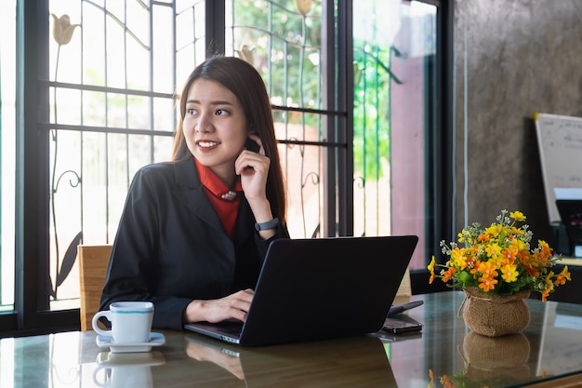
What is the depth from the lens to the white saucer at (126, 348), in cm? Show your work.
Edge pixels: (96, 344), (165, 340)
Actual span parallel to the image plane ≈ 13.3 cm
Span in pixels = √((165 − 96)² + (344 − 340)²) = 69 px
Focal length ≈ 690 px
Distance = focal length × actual span ÷ span in pixels = 690 × 13.3 ÷ 69 = 133.0 cm
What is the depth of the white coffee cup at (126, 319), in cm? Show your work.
Edge pixels: (91, 321), (152, 321)
Actual span parallel to the image plane ≈ 11.7 cm
Span in pixels = 152 − 91 = 61 px
Distance = focal length × actual span ÷ span in pixels = 690 × 11.7 ÷ 61 = 132.3 cm
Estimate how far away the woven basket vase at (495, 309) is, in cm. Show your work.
Edge pixels: (461, 313), (530, 313)
Actual span parallel to the image plane ≈ 15.3 cm
Span in pixels = 530 − 461 = 69 px
Distance = focal length × actual span ÷ span in pixels = 690 × 15.3 ÷ 69 = 153.0 cm
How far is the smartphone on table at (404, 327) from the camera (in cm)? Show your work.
Edge pixels: (383, 324), (421, 330)
Actual span parallel to the image plane ≈ 8.9 cm
Span in pixels = √((421 − 383)² + (330 − 324)²) = 38 px
Distance = focal length × actual span ÷ span in pixels = 690 × 8.9 ÷ 38 = 161.6 cm
